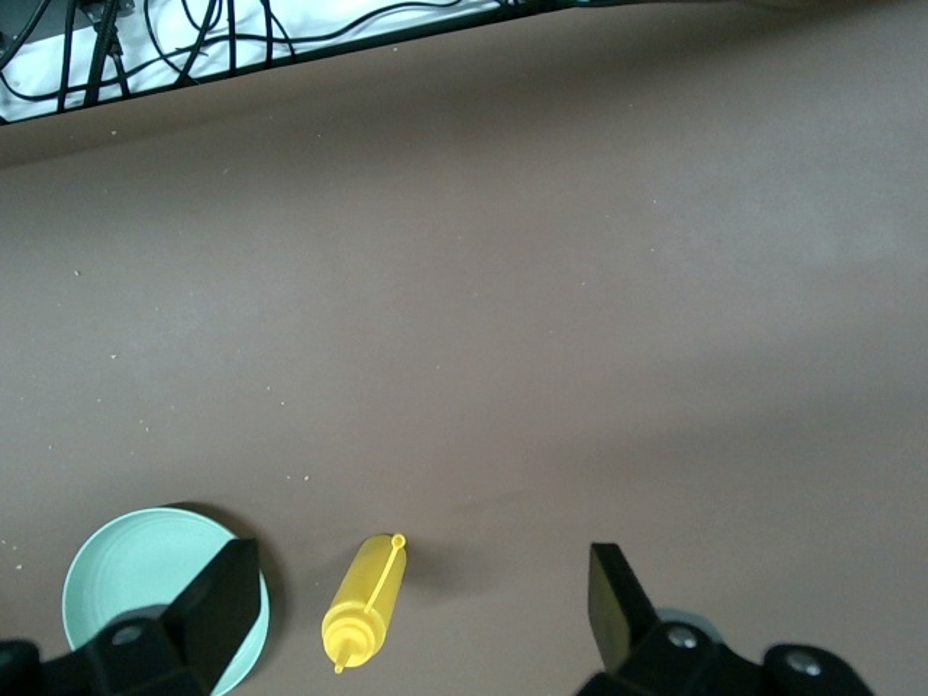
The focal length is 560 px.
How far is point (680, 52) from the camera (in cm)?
52.5
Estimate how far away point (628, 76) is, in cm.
52.6
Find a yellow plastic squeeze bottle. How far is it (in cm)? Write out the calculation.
Position in the image: (355, 622)
Edge pixels: (340, 589), (390, 614)
Size in pixels = √((390 − 340)² + (614 − 589)²) = 56 px
True size ≈ 4.4 cm
Depth = focal length × true size ÷ size in pixels = 560 × 4.4 ÷ 56 = 44.0 cm
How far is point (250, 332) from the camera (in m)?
0.54
